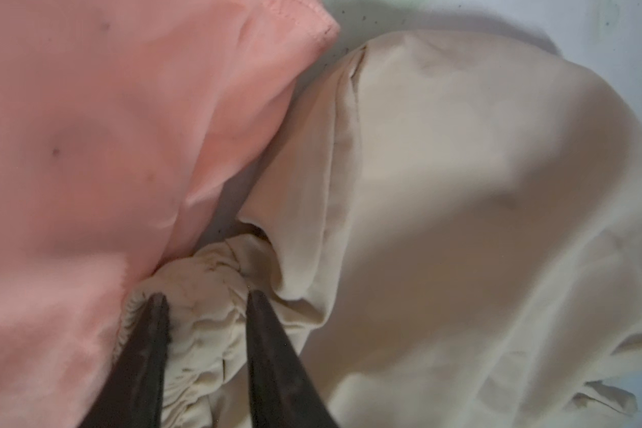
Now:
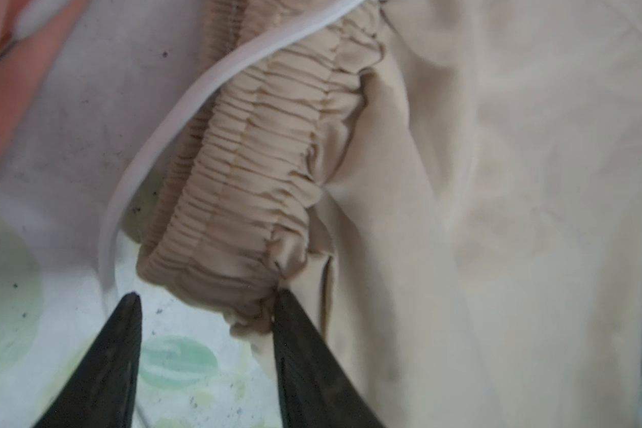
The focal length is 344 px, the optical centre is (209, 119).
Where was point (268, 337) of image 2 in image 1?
moved
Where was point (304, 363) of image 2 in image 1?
on the gripper
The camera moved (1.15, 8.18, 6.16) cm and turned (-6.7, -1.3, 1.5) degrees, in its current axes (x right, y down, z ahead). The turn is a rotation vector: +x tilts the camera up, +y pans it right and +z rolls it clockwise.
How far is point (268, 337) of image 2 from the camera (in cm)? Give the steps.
In image 1: it moved, so can't triangulate
Depth by eye ≈ 8.8 cm
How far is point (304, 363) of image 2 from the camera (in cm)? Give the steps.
In image 1: it moves with the camera, so can't triangulate
Depth by eye ≈ 6.9 cm
